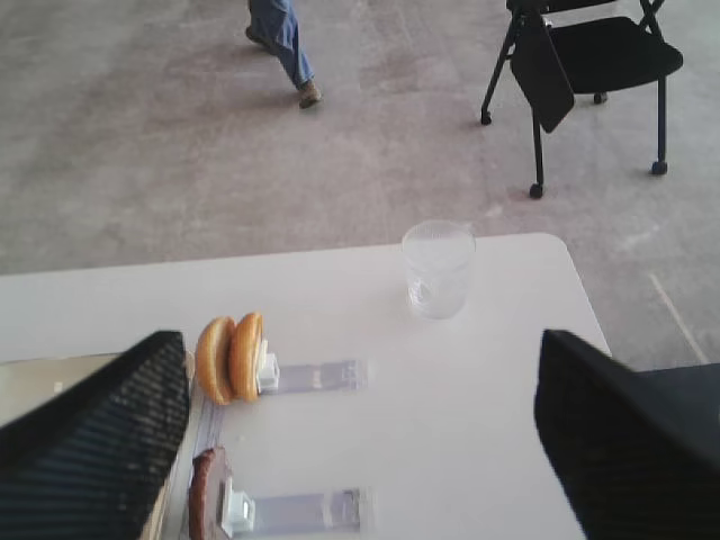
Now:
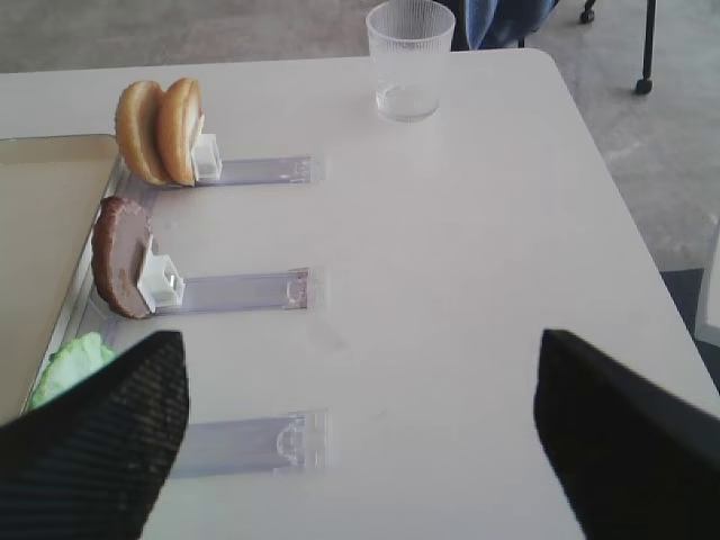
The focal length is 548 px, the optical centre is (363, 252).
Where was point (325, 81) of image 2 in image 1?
[362, 273]
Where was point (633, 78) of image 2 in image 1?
[649, 159]
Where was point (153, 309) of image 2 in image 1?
[231, 535]
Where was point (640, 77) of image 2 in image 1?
[655, 159]
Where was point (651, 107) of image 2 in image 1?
[668, 188]
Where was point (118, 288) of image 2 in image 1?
[208, 538]
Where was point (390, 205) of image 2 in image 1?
[425, 414]
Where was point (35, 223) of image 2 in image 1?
hidden
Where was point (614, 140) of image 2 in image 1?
[633, 224]
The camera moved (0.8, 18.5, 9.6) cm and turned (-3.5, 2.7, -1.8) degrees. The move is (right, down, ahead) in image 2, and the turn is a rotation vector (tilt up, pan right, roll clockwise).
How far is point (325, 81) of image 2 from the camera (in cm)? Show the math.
Match in image 1: (362, 273)
Lens distortion: small
Corrected for the turn = (362, 273) rotated by (3.5, -2.7, 1.8) degrees = (336, 239)
Disparity in y = 239 - 81 = 158 px
Pixels from centre = 239 - 252 = -13 px
Depth = (focal length * move down - pixels from centre * move ahead) / disparity = (548 * 18.5 - (-13) * 9.6) / 158 = (10138 - (-124.8)) / 158 = 10262.8 / 158 = 65.0 cm
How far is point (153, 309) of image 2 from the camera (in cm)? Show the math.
Match in image 1: (231, 535)
Lens distortion: small
Corrected for the turn = (231, 535) rotated by (3.5, -2.7, 1.8) degrees = (199, 493)
Disparity in y = 493 - 309 = 184 px
Pixels from centre = 493 - 252 = 241 px
Depth = (focal length * move down - pixels from centre * move ahead) / disparity = (548 * 18.5 - 241 * 9.6) / 184 = (10138 - 2313.6) / 184 = 7824.4 / 184 = 42.5 cm
